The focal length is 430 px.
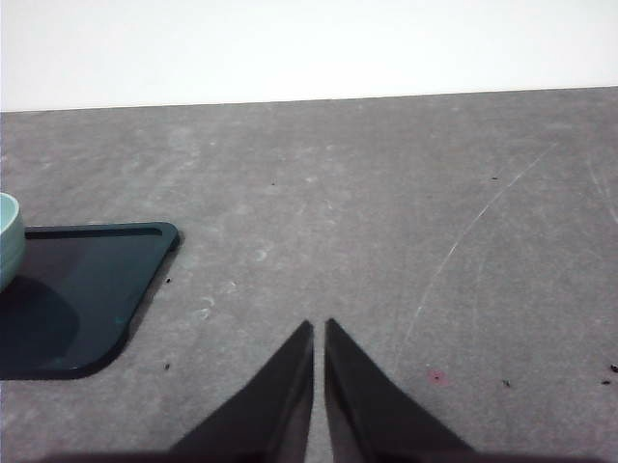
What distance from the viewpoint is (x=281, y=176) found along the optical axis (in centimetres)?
46.5

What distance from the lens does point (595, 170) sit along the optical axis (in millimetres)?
433

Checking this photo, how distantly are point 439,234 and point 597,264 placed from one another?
0.11 m

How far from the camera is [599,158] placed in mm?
453

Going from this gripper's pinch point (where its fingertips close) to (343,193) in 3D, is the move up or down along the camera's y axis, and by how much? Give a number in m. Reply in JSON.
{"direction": "up", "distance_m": 0.066}

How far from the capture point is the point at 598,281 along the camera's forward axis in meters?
0.30

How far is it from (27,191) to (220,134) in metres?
0.23

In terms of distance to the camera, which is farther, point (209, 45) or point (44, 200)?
point (209, 45)

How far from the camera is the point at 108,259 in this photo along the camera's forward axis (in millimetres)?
350

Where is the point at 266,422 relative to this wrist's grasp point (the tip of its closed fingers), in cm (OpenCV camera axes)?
(-0.9, 0.3, -4.9)

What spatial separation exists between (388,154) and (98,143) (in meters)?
0.38

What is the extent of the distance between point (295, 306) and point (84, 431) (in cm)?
13.8

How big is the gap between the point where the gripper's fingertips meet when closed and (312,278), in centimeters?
19.8

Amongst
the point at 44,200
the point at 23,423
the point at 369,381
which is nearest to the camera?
the point at 369,381

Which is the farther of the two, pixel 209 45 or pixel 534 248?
pixel 209 45

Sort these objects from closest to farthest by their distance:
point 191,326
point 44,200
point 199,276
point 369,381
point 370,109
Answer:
point 369,381, point 191,326, point 199,276, point 44,200, point 370,109

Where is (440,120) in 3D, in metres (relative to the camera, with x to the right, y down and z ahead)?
(0.163, -0.145, 0.572)

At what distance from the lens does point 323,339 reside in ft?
0.89

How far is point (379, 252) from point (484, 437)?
157 millimetres

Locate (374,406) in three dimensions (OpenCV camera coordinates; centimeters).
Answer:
(1.0, 3.1, 7.8)

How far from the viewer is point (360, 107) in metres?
0.64

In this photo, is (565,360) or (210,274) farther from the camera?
(210,274)

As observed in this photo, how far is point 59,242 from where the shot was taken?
0.38 meters

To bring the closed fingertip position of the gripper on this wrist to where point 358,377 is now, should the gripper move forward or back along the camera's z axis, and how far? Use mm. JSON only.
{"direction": "back", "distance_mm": 35}

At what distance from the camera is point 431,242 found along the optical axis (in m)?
0.35

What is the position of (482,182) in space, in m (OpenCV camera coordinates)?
(0.161, -0.046, 0.426)

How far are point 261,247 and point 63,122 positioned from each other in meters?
0.48
